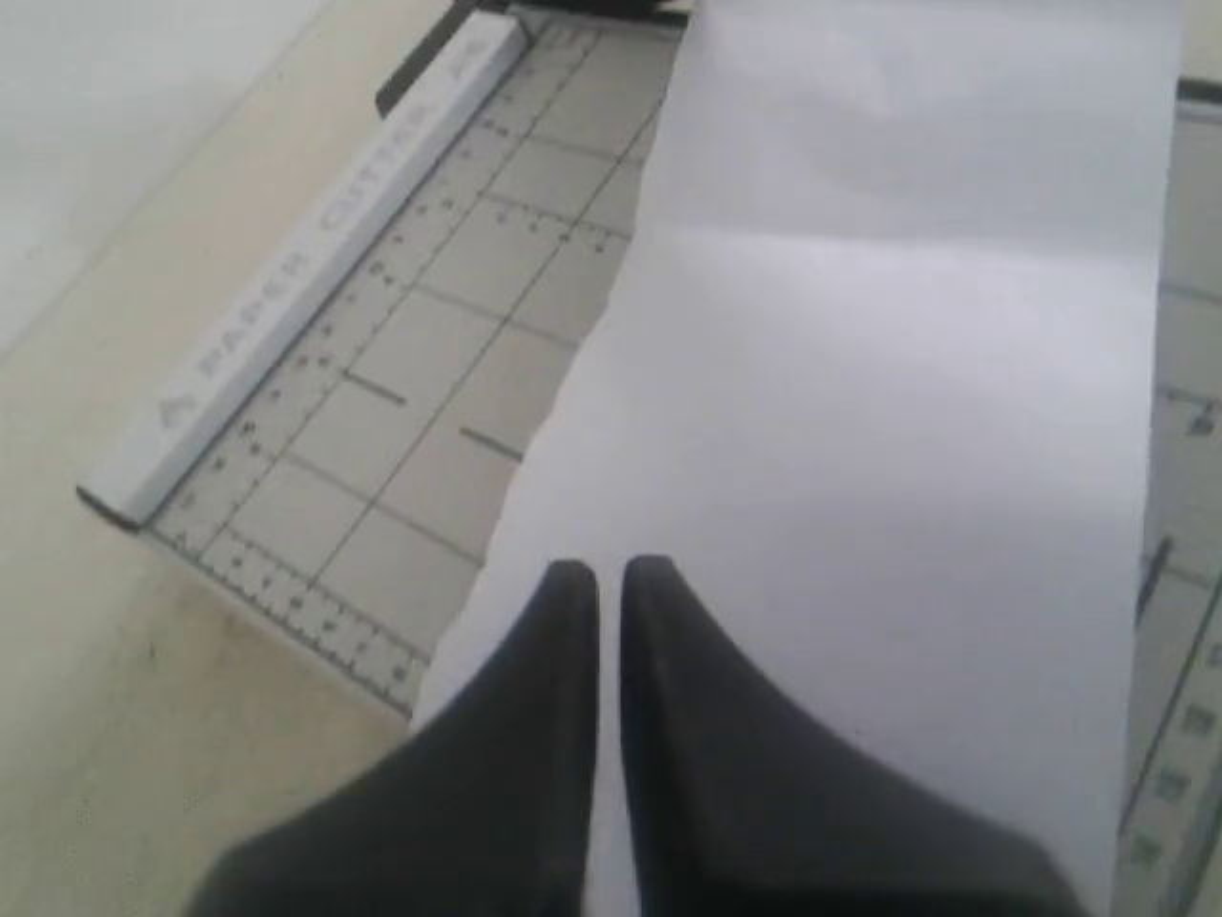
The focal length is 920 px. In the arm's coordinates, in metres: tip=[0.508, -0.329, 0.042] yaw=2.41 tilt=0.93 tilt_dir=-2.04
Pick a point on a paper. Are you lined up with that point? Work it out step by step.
Paper: at (854, 392)
Where the gripper would land if lowered vertically: (666, 705)
Error right in the picture: about 0.037 m
Error up in the picture: about 0.056 m
Picture right, in the arm's axes = (cos(yaw), sin(yaw)) = (cos(2.41), sin(2.41)) = (-0.744, 0.668)
Picture up, in the arm's axes = (-sin(yaw), cos(yaw)) = (-0.668, -0.744)
Move = error right * picture right + error up * picture up = 0.037 * (-0.744, 0.668) + 0.056 * (-0.668, -0.744) = (-0.065, -0.017) m
New position = tip + move = (0.508, -0.329) + (-0.065, -0.017) = (0.443, -0.346) m
Distance to move = sqrt((-0.065)^2 + (-0.017)^2) = 0.067 m
Lined up (within 0.02 m)? 0.067 >= 0.02, so no
